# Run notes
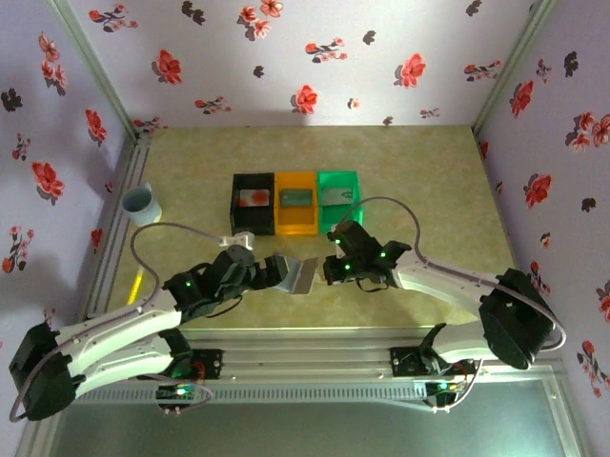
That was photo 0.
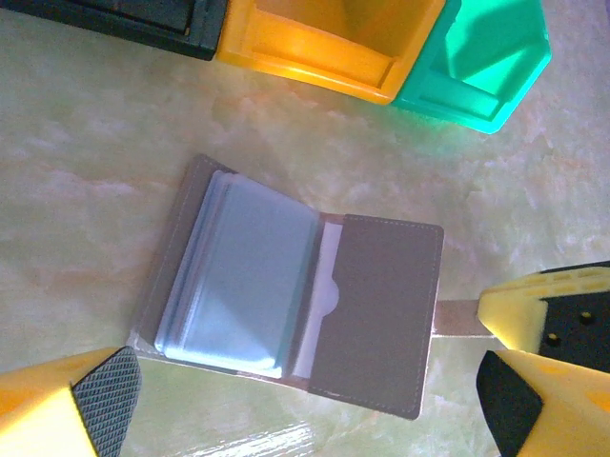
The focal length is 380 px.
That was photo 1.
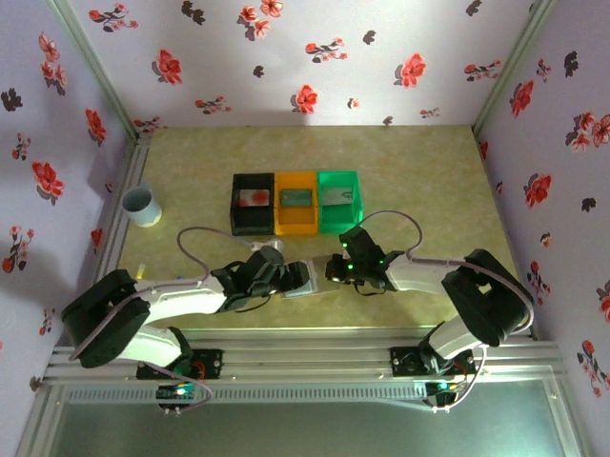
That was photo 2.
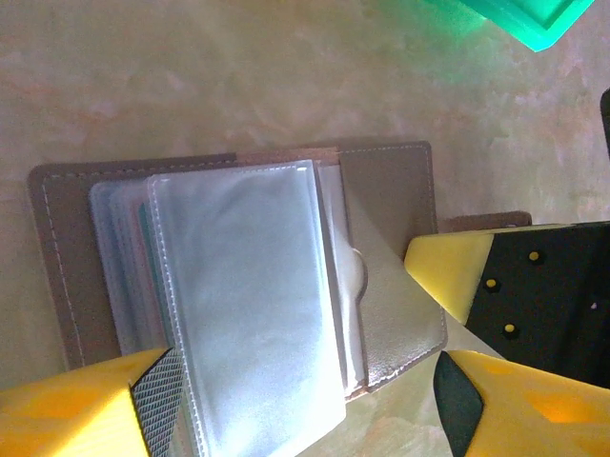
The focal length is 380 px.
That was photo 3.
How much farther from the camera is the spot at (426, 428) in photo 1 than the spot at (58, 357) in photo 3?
16.1 cm
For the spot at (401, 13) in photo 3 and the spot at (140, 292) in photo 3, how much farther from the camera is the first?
7.2 cm
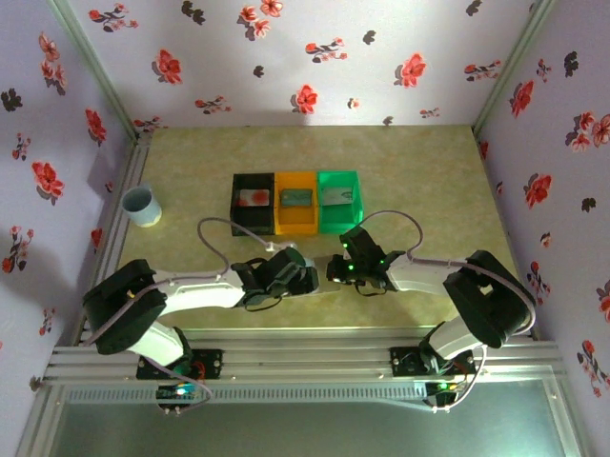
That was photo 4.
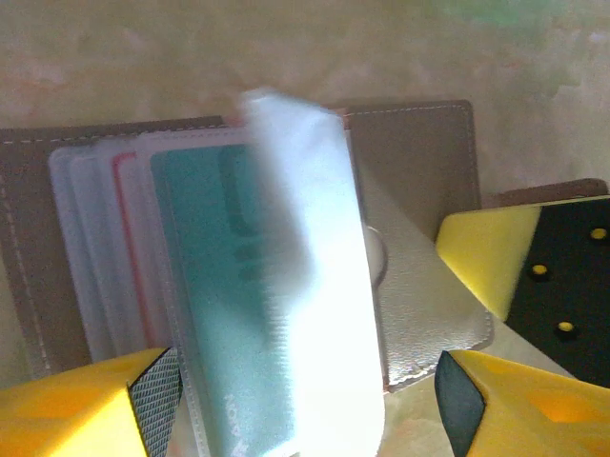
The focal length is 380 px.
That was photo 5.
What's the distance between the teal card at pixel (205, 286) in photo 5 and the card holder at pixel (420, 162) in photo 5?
9.7 cm
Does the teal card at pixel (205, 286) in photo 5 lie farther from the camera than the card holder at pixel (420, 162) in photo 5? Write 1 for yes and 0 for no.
0
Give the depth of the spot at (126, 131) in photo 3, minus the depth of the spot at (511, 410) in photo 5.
4.4 cm
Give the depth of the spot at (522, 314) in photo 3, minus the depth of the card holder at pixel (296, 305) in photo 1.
-7.4 cm
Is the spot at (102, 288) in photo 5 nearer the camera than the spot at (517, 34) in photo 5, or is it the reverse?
the spot at (102, 288) in photo 5
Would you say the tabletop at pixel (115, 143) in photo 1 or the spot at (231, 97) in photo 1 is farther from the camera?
the spot at (231, 97) in photo 1
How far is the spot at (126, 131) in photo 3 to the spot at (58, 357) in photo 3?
6.3 cm
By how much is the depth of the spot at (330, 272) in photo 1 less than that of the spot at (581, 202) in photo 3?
10.4 cm
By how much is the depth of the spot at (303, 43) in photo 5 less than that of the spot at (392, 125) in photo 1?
16.5 cm
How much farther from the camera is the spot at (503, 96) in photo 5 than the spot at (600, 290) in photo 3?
4.7 cm
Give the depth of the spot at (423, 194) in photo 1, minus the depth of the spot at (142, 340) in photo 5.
19.4 cm
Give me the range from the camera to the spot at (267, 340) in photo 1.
19.4 cm
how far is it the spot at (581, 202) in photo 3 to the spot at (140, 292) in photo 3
35.8 cm
